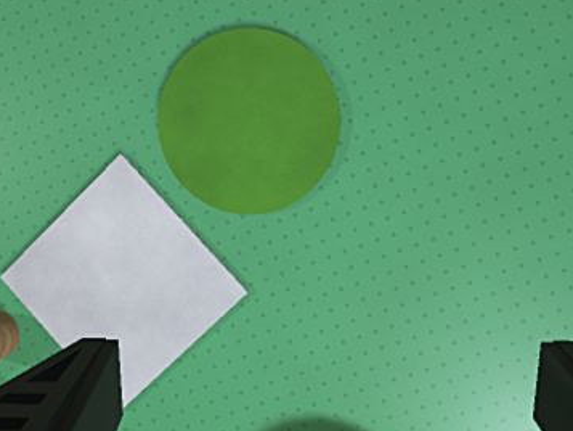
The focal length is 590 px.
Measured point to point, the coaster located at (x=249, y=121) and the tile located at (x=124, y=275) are 10.6 centimetres apart.
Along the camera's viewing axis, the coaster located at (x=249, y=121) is 29.6 centimetres out.
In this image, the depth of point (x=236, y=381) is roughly 31.9 centimetres.
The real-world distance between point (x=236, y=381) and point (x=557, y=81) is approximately 22.0 centimetres.
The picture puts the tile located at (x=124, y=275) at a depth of 31.6 centimetres.
